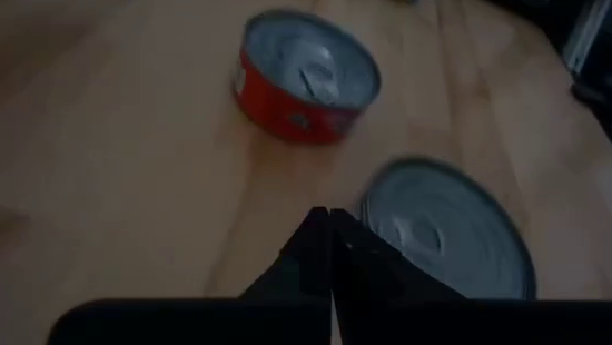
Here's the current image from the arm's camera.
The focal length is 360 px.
is point [155, 266] behind point [269, 177] depth-wise -> no
distance from camera to point [221, 164], in centimeters? -> 17.9
Which sits further from the lens, point [465, 104] or point [55, 117]? -> point [465, 104]
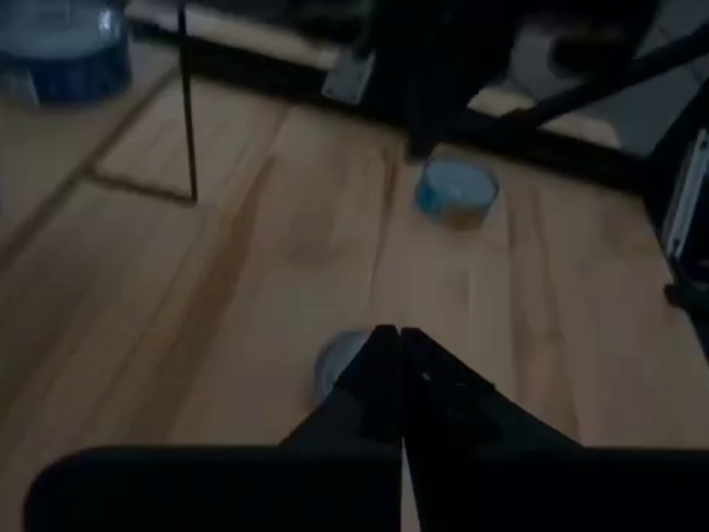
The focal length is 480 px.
is point [653, 327] behind point [238, 93] depth-wise -> no
distance from camera to point [411, 249], in centimeters? -> 47.2
Which sits further from the lens, point [30, 305] or point [601, 161]? -> point [601, 161]
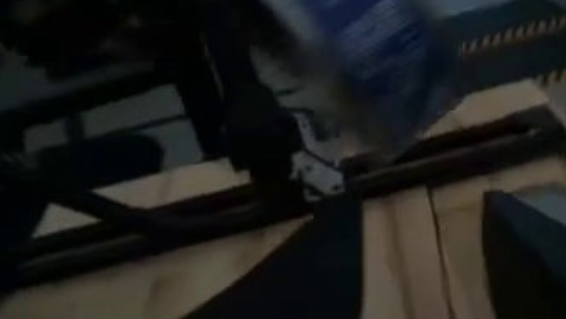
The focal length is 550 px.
is point [558, 72] behind point [136, 241] depth-wise -> yes
distance from camera to point [61, 150], in centimeters? -> 160.7
Which sits further from the lens, point [105, 301] or point [499, 9]? -> point [499, 9]
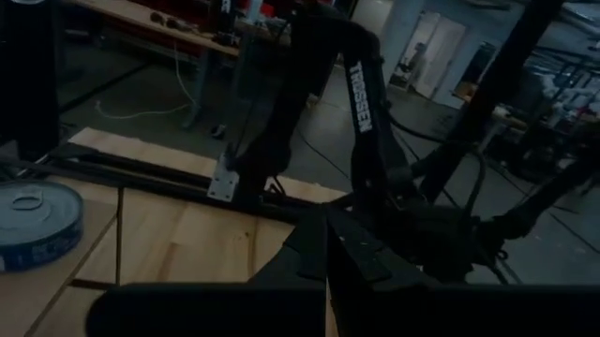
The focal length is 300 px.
is point [442, 53] behind point [264, 149] depth-wise -> yes
distance from camera to point [570, 271], in centimeters? -> 277.9
Which sits further from the lens, point [264, 14] or point [82, 127]? -> point [264, 14]
